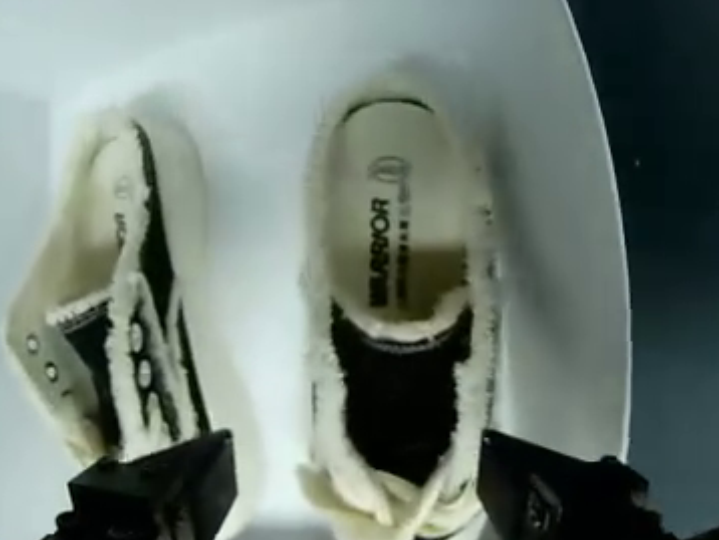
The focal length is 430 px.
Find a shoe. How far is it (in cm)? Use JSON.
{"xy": [398, 278], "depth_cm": 19.7}
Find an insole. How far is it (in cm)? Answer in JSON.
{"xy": [394, 191], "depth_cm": 19.1}
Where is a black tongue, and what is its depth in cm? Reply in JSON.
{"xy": [398, 382], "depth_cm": 15.1}
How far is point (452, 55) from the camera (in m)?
0.202
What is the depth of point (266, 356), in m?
0.236
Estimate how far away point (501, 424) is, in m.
0.219
